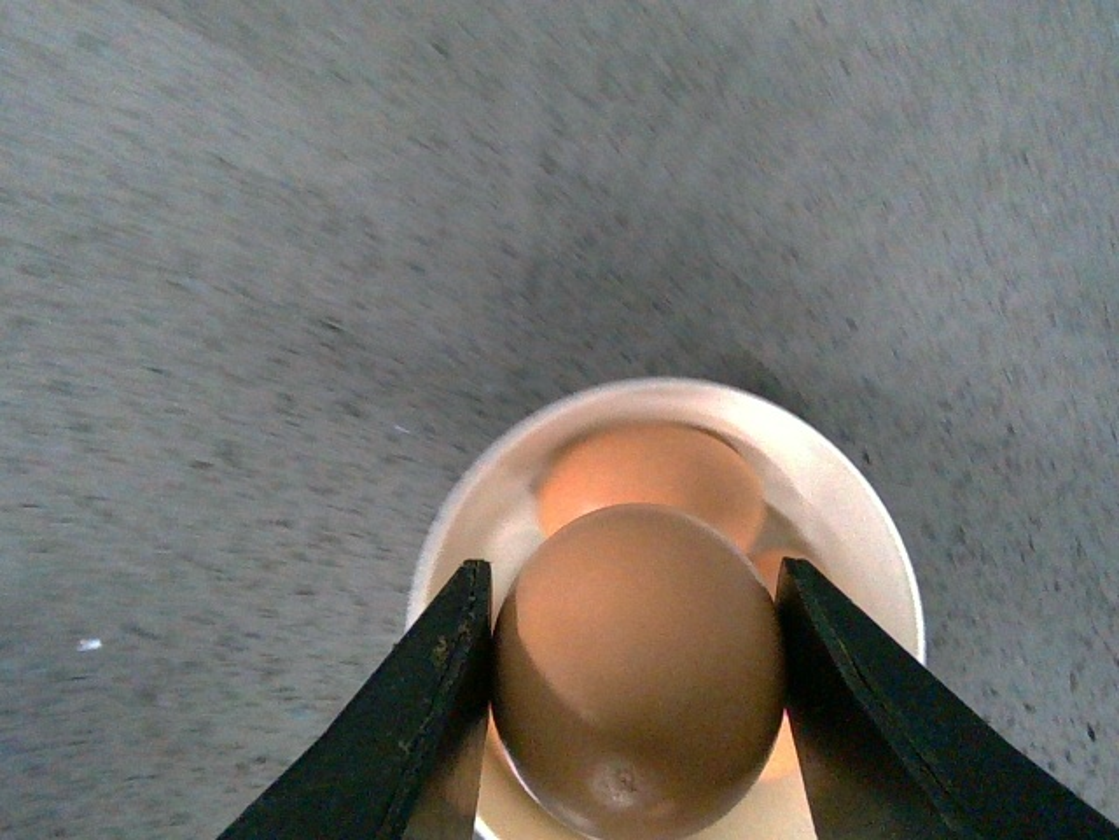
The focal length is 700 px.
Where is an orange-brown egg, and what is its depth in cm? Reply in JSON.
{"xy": [639, 686], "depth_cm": 8.1}
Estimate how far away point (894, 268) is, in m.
0.220
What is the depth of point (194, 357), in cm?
20.3
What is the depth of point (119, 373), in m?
0.201
